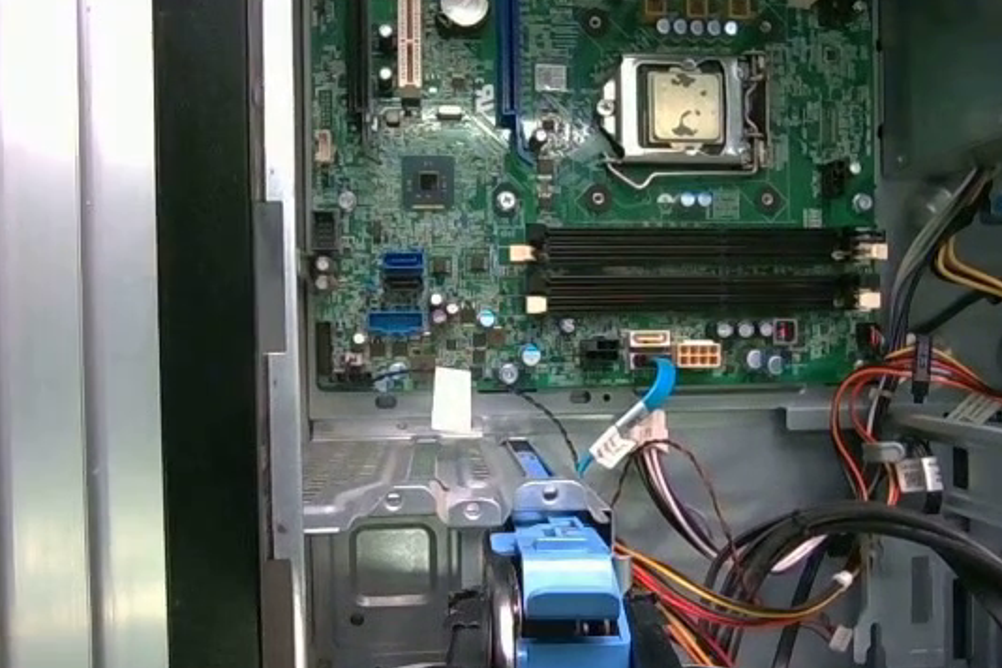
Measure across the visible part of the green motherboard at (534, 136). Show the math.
Physical span ≈ 24.4 cm
Opposite edges: (313, 138), (876, 134)
Span in the image = √((876 - 313)² + (138 - 134)²) = 563 px
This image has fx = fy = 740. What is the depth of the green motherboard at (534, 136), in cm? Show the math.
Depth = focal length × physical span / span in the image = 740 × 24.4 / 563 = 32.1 cm
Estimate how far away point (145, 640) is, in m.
0.319
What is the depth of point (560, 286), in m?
0.309
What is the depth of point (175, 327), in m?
0.150
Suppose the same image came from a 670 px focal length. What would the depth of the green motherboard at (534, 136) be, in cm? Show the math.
Depth = focal length × physical span / span in the image = 670 × 24.4 / 563 = 29.0 cm
